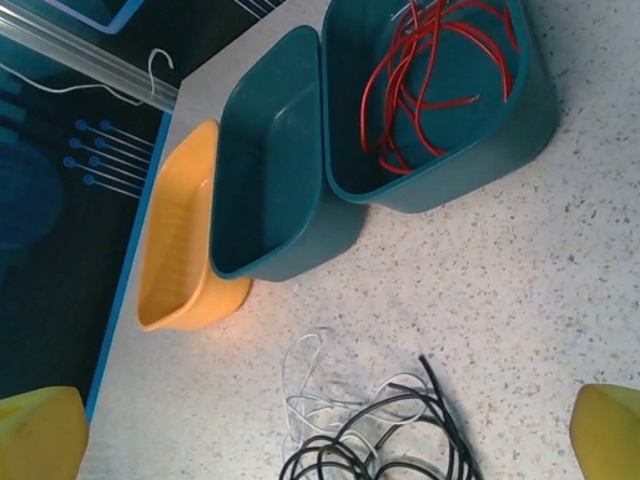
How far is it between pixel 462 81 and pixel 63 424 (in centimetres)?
36.6

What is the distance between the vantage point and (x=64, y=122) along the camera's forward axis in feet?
2.764

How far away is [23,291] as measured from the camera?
77.3 centimetres

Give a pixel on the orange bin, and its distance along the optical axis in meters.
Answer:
(182,238), 0.646 meters

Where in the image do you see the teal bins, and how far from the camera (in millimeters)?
[262,163], 559 millimeters

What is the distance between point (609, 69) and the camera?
296mm

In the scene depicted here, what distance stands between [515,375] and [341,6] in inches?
13.67

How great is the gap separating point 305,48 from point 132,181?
54.2cm

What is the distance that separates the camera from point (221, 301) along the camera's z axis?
0.499 m

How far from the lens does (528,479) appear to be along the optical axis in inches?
10.39

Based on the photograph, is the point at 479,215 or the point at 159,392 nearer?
the point at 479,215

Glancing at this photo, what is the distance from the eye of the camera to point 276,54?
510 mm

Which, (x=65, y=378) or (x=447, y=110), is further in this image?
(x=65, y=378)

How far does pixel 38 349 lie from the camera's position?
77.8 cm

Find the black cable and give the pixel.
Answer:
(374, 468)

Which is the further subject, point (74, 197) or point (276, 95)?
point (74, 197)

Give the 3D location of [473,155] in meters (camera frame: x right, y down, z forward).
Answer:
(0.090, -0.050, 0.286)

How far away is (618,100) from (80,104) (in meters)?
0.855

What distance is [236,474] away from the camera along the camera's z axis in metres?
0.451

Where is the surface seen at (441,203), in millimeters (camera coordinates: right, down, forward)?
(87, -26, 353)
